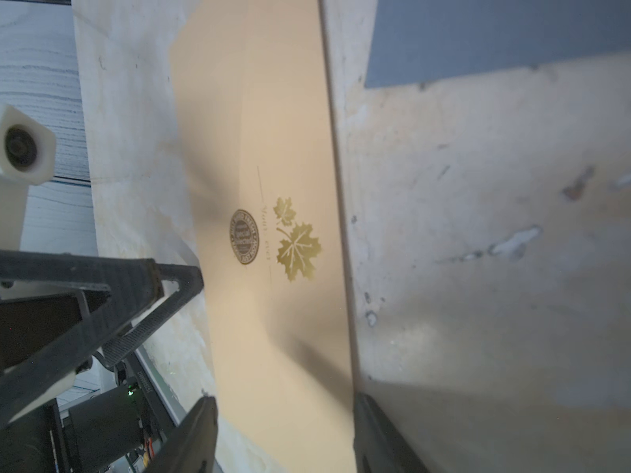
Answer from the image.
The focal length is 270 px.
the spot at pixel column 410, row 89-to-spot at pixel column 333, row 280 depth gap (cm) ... 2.1
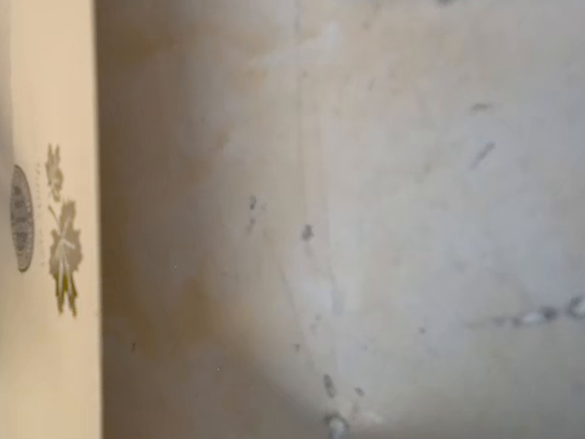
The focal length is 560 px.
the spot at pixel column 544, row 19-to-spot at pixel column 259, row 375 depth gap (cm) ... 2.5
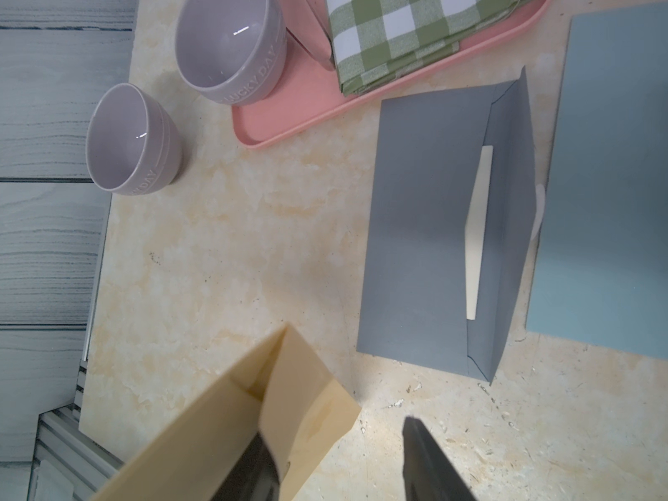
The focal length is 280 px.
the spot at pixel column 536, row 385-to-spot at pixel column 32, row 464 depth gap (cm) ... 25.7
